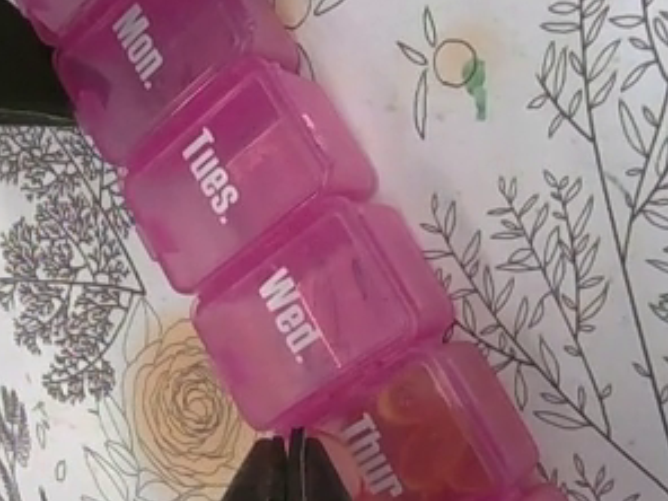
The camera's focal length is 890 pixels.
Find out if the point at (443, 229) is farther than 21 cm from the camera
nope
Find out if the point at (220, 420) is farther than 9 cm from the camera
yep
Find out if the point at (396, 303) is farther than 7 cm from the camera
yep
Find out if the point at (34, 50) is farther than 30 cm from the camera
nope
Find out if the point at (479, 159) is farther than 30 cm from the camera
nope
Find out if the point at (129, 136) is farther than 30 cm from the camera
nope
